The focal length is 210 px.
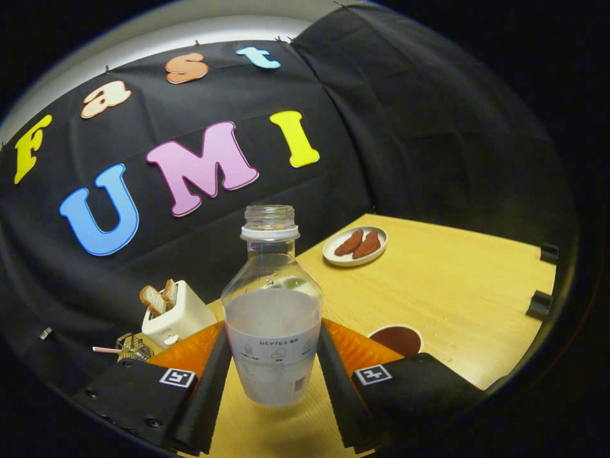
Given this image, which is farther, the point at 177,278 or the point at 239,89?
the point at 239,89

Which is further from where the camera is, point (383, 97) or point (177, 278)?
point (383, 97)

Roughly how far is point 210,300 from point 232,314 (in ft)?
2.222

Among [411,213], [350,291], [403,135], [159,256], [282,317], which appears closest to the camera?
[282,317]

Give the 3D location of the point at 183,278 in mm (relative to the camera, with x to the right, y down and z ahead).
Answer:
(-410, 194, 602)

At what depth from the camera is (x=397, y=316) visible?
0.335 metres

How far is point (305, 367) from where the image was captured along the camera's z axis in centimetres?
11.0

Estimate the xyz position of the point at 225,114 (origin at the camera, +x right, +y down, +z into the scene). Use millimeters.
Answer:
(-286, -517, 648)

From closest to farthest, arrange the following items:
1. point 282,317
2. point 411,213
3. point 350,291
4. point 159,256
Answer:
1. point 282,317
2. point 350,291
3. point 159,256
4. point 411,213

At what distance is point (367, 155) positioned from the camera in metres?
1.006

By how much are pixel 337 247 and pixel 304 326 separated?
572mm

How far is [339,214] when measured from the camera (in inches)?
38.53

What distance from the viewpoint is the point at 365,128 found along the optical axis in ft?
3.033

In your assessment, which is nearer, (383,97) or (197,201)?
(197,201)

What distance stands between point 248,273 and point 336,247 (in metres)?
0.568

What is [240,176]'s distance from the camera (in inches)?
27.63

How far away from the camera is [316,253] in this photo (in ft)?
2.243

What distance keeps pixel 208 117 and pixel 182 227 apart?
483mm

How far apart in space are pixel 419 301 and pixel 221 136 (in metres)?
0.820

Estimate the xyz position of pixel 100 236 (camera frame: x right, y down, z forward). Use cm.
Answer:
(-65.7, 1.7, 42.8)

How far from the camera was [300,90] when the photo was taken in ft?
2.714

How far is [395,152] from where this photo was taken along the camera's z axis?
2.928ft

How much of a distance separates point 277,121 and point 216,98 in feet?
0.938
